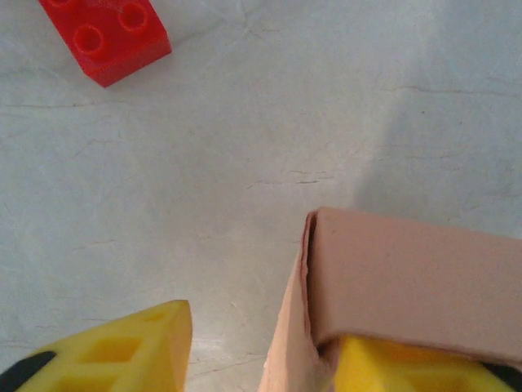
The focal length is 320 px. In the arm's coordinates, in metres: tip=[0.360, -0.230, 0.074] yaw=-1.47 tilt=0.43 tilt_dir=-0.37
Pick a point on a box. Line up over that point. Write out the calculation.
Box: at (408, 278)
Spot straight below the gripper: (234, 267)
Error right in the image ≈ 0.032 m
Error up in the image ≈ 0.017 m, after correcting for the viewing angle (in raw pixels, the point is below the landing spot)
Image right, in the arm's axes = (cos(yaw), sin(yaw)) = (cos(-1.47), sin(-1.47)) = (0.101, -0.995)
Image up, in the arm's axes = (-sin(yaw), cos(yaw)) = (0.995, 0.101)
Move = error right × image right + error up × image up = 0.032 × (0.101, -0.995) + 0.017 × (0.995, 0.101) = (0.020, -0.030) m
Goal = tip + move = (0.360, -0.230) + (0.020, -0.030) = (0.380, -0.260) m
Length of the move = √(0.020² + (-0.030)²) = 0.036 m
Already lined up (within 0.02 m)? 0.036 ≥ 0.02, so no
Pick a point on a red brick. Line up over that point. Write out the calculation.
Red brick: at (106, 33)
Spot straight below the gripper: (234, 267)
Error right in the image ≈ -0.045 m
Error up in the image ≈ 0.089 m
Image right, in the arm's axes = (cos(yaw), sin(yaw)) = (cos(-1.47), sin(-1.47)) = (0.101, -0.995)
Image up, in the arm's axes = (-sin(yaw), cos(yaw)) = (0.995, 0.101)
Move = error right × image right + error up × image up = -0.045 × (0.101, -0.995) + 0.089 × (0.995, 0.101) = (0.084, 0.054) m
Goal = tip + move = (0.360, -0.230) + (0.084, 0.054) = (0.444, -0.176) m
Length of the move = √(0.084² + 0.054²) = 0.100 m
Already lined up (within 0.02 m)? 0.100 ≥ 0.02, so no
